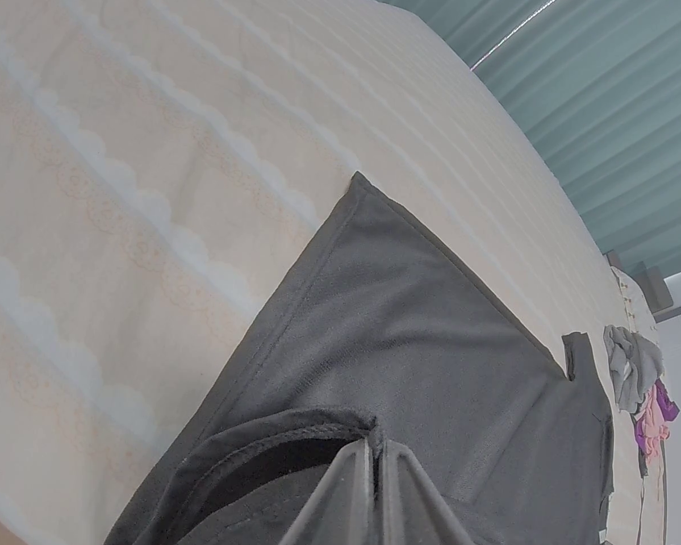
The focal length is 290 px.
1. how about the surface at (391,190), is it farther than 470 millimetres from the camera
No.
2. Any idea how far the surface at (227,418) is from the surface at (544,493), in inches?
Around 12.3 inches.
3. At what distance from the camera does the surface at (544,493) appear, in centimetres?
Around 20.6 centimetres.
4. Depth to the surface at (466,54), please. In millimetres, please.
Around 1177 millimetres.
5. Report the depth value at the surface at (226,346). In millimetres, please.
Around 139 millimetres.
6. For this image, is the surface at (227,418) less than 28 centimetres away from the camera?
Yes.
